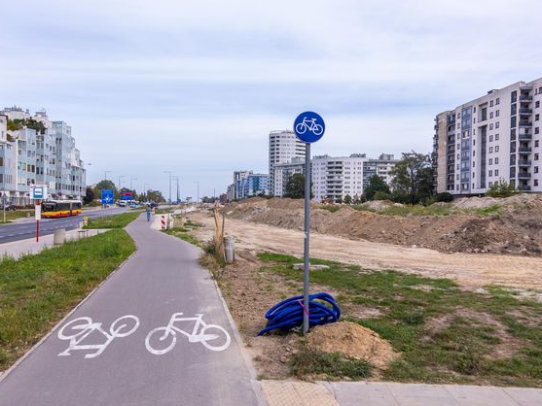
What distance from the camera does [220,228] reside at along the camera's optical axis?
17.4m

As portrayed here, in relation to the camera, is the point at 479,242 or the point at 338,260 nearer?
the point at 338,260

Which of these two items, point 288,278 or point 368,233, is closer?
point 288,278

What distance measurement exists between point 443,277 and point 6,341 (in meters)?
11.9

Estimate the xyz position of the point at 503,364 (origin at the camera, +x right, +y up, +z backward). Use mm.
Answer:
(2722, -1900, -6079)

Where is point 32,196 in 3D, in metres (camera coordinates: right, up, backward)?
(-14.04, 0.37, -29.36)

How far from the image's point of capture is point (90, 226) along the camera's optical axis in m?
39.7

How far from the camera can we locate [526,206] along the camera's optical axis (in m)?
30.2

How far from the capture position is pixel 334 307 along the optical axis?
7359mm

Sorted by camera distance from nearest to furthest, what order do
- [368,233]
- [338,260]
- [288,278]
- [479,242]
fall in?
1. [288,278]
2. [338,260]
3. [479,242]
4. [368,233]

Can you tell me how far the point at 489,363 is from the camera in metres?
6.09

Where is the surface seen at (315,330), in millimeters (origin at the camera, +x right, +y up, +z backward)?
(596, -1711, -6827)

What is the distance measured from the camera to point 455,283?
44.0 ft

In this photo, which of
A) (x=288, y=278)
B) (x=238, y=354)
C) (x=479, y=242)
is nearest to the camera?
(x=238, y=354)

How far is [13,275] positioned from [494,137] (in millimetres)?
80976

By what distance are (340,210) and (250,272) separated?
111 ft

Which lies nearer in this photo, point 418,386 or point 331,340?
point 418,386

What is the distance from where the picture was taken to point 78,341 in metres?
6.74

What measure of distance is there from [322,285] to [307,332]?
575cm

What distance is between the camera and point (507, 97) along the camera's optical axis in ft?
254

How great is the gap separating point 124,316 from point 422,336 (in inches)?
183

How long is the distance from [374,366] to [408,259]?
15.4m

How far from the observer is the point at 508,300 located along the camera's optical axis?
10.5 metres
